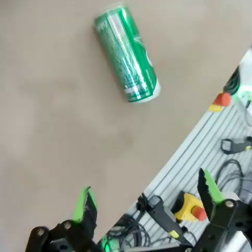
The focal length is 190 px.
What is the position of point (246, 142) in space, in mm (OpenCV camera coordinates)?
(462, 62, 627)

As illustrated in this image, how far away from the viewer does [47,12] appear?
0.223m

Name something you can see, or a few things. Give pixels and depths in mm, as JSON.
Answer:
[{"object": "green can", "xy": [127, 53], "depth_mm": 237}, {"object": "emergency stop button", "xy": [191, 208], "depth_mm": 507}]

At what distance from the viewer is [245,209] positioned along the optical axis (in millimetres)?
84

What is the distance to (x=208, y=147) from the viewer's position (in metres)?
0.573

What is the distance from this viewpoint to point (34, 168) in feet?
0.825

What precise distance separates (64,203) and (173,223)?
0.362m

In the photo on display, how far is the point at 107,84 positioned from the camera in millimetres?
279

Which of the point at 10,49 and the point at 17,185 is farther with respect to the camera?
the point at 17,185

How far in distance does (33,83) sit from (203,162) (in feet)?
1.758

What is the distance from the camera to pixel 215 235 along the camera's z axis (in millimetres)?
67

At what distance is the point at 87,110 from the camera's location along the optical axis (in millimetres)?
273

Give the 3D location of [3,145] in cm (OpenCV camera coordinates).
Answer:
(-17.4, 2.7, 22.9)

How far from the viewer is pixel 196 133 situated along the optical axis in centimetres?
54.2

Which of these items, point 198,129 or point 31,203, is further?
point 198,129

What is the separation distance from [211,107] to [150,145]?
27.2cm

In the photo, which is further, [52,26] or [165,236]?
[165,236]
